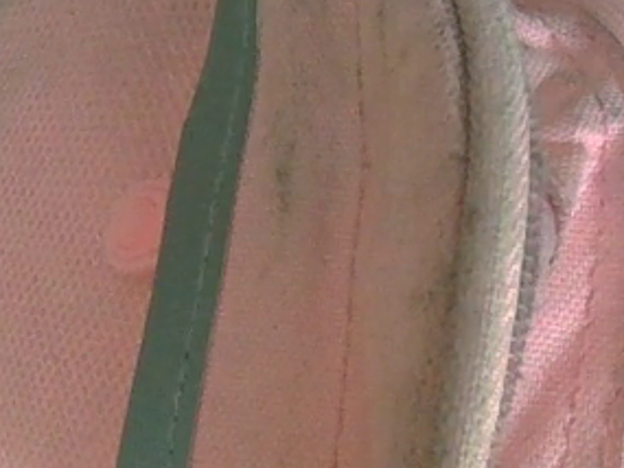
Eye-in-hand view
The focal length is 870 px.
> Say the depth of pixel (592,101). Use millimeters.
114 mm
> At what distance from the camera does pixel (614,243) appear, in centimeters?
11.2 cm
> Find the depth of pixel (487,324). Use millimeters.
84 mm
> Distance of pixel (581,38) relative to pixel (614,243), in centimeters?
2.8 cm
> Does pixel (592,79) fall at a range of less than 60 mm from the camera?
no
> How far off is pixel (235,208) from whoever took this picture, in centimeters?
12.0 cm
